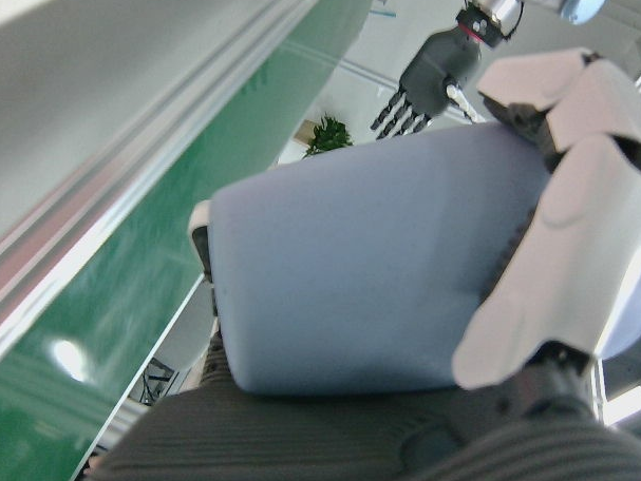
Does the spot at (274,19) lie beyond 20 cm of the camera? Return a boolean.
True
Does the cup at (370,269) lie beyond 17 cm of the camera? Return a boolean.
False
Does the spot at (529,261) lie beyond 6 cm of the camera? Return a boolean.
True
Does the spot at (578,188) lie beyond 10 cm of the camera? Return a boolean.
False
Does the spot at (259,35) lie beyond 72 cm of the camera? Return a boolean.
False
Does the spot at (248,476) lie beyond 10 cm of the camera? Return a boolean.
False
